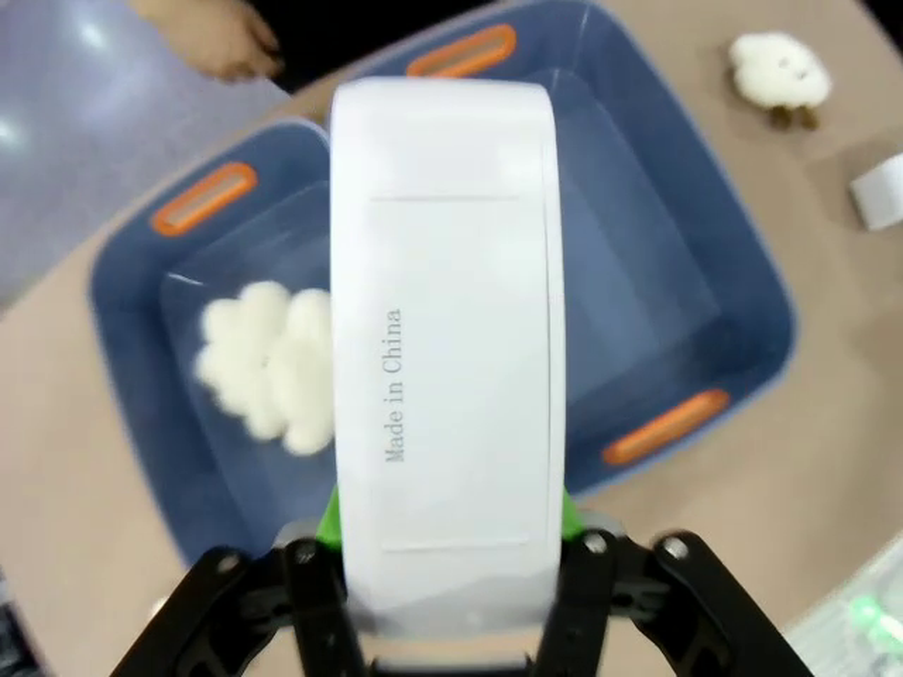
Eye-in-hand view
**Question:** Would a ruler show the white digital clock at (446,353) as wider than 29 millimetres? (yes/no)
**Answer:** Yes.

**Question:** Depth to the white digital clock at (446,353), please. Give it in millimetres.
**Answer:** 104

